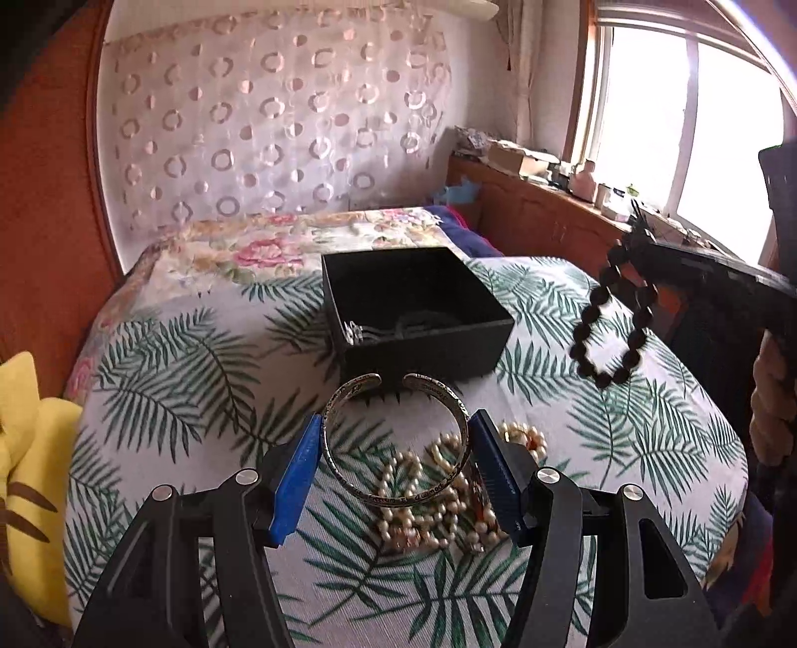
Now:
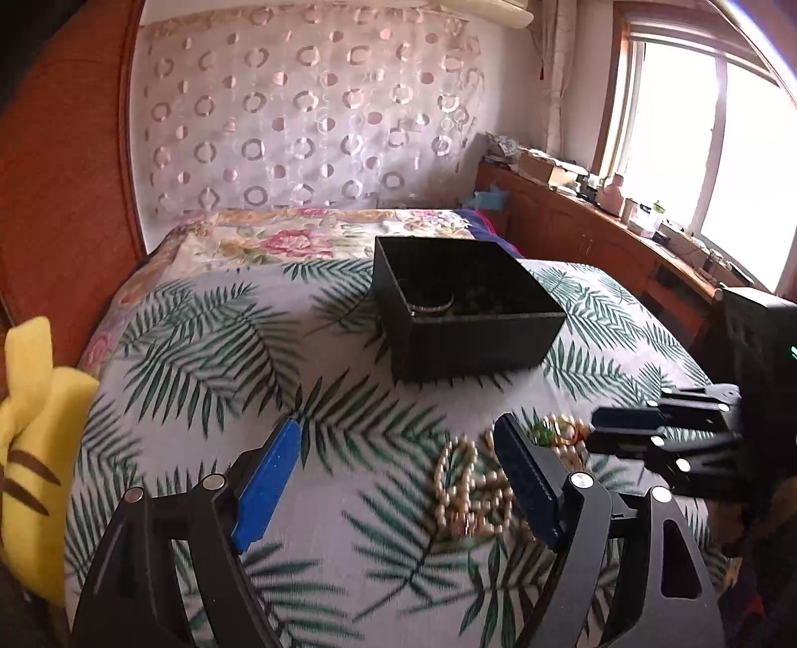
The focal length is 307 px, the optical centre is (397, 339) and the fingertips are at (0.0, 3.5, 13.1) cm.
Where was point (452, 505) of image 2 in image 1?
[395, 520]
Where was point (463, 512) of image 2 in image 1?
[406, 526]
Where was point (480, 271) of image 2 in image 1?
[430, 282]
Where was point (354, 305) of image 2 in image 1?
[306, 323]
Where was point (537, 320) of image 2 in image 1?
[483, 330]
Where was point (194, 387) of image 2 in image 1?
[162, 415]
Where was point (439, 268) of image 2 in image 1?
[388, 282]
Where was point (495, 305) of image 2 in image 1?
[443, 316]
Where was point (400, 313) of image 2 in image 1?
[334, 336]
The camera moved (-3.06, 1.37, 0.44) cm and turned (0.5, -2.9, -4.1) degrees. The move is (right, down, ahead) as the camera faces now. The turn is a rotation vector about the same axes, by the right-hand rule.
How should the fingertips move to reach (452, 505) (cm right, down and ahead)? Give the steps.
In image 1: (395, 520)
Lens distortion: too large to triangulate
Depth ≈ 14.8 cm
Right of the camera ≈ 3.0 cm
Down from the camera ≈ 9.0 cm
From the fingertips = (right, down, depth) - fingertips = (3.0, 9.0, 14.8) - (0.0, 3.5, 13.1) = (3.0, 5.5, 1.7) cm
If I closed now, would that point be between the fingertips? no
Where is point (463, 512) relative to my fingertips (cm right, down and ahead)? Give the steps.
In image 1: (406, 526)
Lens distortion: too large to triangulate
Depth ≈ 14.2 cm
Right of the camera ≈ 3.5 cm
Down from the camera ≈ 9.2 cm
From the fingertips = (right, down, depth) - fingertips = (3.5, 9.2, 14.2) - (0.0, 3.5, 13.1) = (3.5, 5.7, 1.1) cm
If I closed now, would that point be between the fingertips? no
